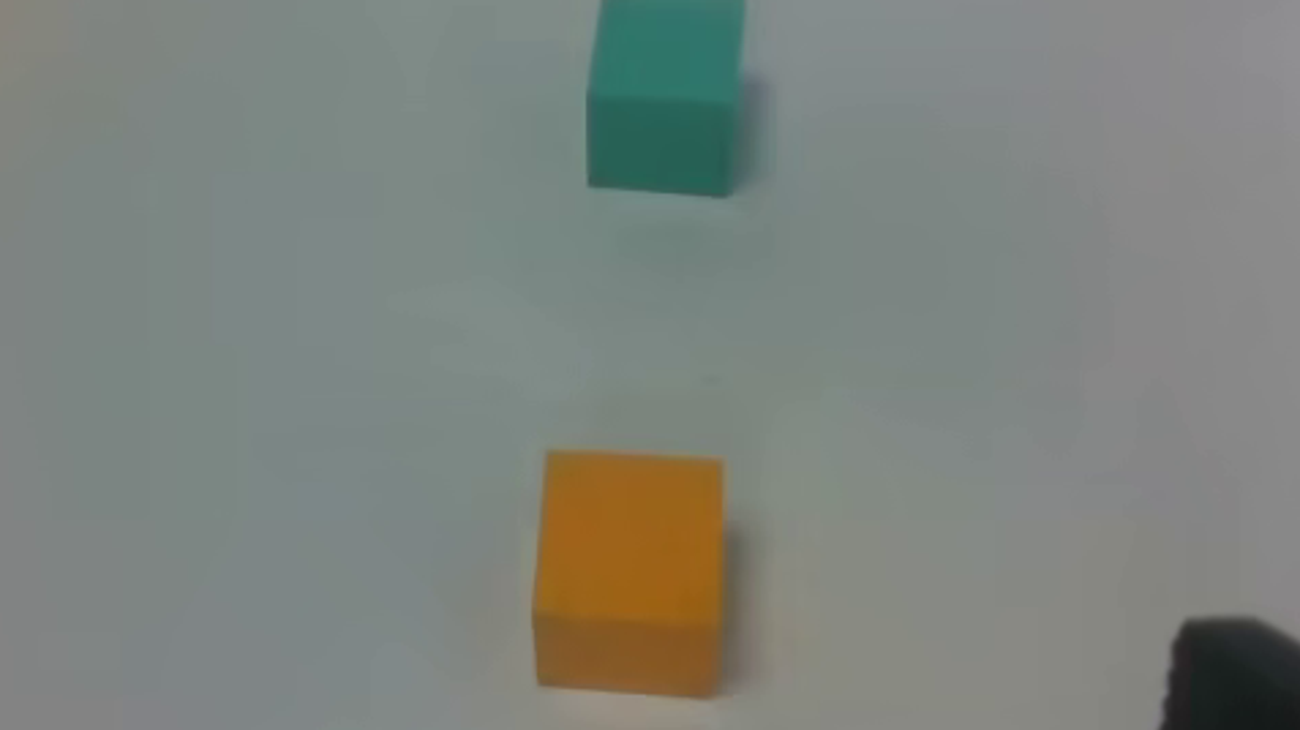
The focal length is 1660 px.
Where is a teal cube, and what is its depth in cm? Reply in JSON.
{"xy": [666, 91], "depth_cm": 44.1}
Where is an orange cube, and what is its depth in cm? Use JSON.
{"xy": [630, 570], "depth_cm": 35.6}
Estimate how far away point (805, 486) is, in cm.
40.8
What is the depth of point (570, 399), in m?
0.425
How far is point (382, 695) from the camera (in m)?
0.377
